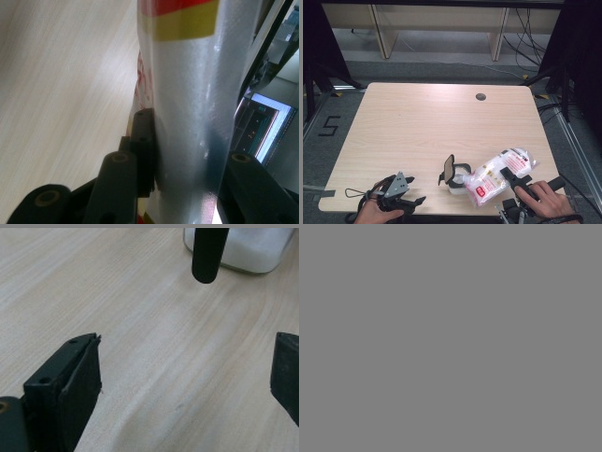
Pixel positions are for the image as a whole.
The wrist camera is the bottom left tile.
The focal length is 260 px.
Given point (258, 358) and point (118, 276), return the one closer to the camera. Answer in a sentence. Point (258, 358) is in front.
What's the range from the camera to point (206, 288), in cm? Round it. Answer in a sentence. The depth is 18cm.
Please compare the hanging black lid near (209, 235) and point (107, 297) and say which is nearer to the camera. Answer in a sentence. The hanging black lid near (209, 235) is closer.
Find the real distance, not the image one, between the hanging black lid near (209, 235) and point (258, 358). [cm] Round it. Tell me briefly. Roughly 7cm in a straight line.
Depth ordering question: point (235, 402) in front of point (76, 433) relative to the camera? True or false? false
